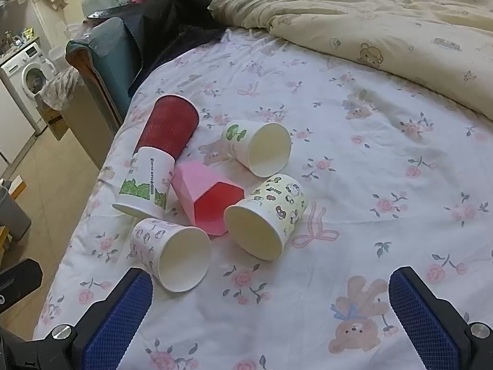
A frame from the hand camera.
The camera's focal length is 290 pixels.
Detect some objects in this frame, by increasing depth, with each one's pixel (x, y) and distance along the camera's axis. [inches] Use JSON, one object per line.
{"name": "white paper cup", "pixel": [261, 223], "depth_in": 10.4}
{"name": "white paper cup", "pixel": [179, 256], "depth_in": 11.1}
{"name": "pink paper cup", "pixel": [204, 194], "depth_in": 11.6}
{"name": "white paper cup", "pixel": [143, 193], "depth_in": 12.4}
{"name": "white paper cup", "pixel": [264, 149], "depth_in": 14.1}
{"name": "red paper cup", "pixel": [173, 120], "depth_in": 16.9}
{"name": "white plastic bag", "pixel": [72, 31], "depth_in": 30.1}

